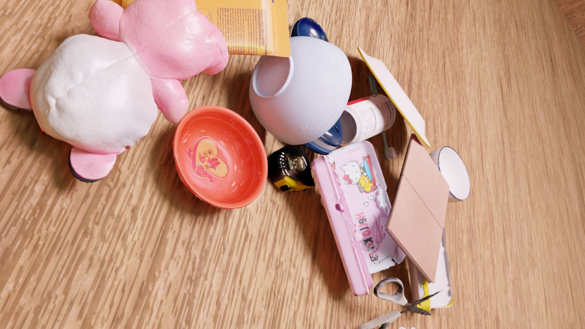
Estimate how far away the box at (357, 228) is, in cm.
60.4
